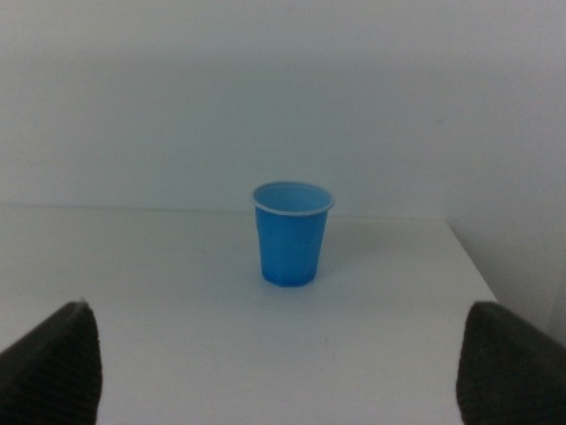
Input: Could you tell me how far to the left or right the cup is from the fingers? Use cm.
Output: 3.2cm right
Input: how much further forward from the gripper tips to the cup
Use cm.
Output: about 39.3cm
